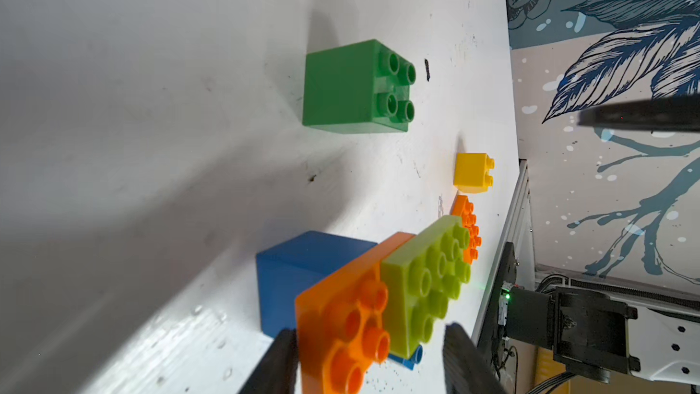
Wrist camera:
Which direction, left or right, aligns the end effector with the blue brick seen at [303, 259]?
A) left
B) right

A

Find: distance between gripper tips and the green brick seen at [361, 77].
A) 41 millimetres
B) 88 millimetres
C) 188 millimetres
D) 19 millimetres

B

For a straight-on approach to the orange brick seen at [342, 335], what lateral and vertical repositioning does the gripper need first?

7 millimetres to the left and 3 millimetres up.

Quick one: depth of the orange brick seen at [342, 335]?
A) 93 millimetres
B) 58 millimetres

A

